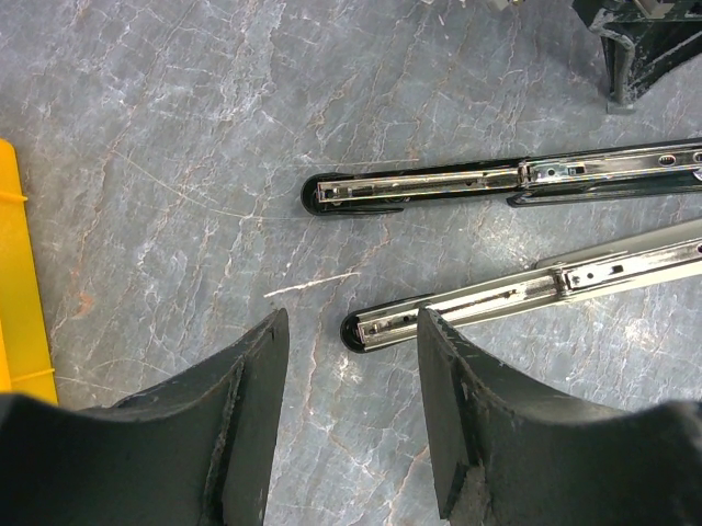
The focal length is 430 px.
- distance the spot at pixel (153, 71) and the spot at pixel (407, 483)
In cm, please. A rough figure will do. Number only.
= 35
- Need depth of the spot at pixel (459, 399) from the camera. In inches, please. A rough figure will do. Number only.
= 3
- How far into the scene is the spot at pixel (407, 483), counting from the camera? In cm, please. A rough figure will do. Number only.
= 29
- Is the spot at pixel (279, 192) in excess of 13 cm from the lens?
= Yep
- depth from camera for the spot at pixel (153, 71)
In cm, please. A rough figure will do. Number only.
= 32
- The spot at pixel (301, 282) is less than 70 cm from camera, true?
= Yep
